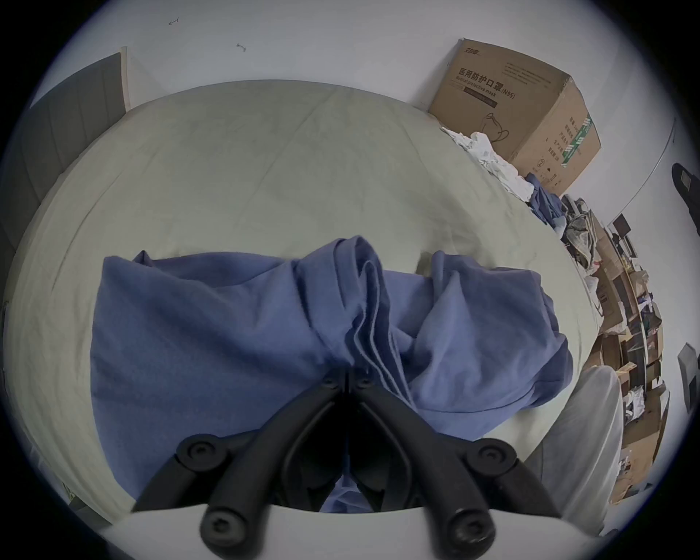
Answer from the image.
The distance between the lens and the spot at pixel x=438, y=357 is 12.6 cm.
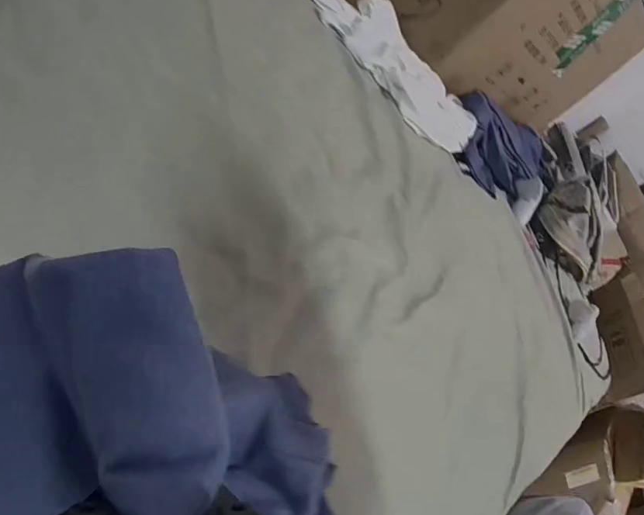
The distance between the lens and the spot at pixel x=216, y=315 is 27.7 cm.
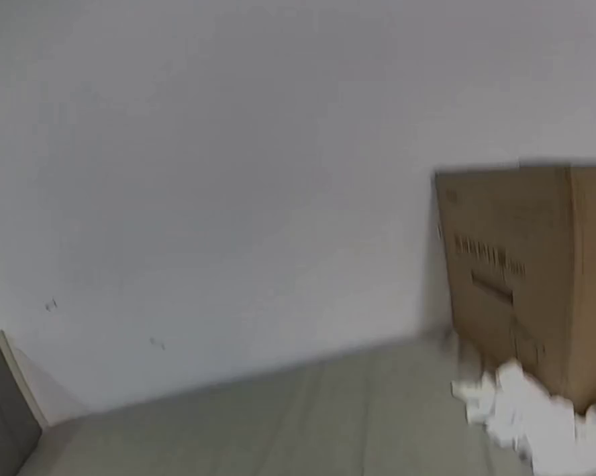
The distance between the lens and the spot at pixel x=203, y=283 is 111.6 cm.
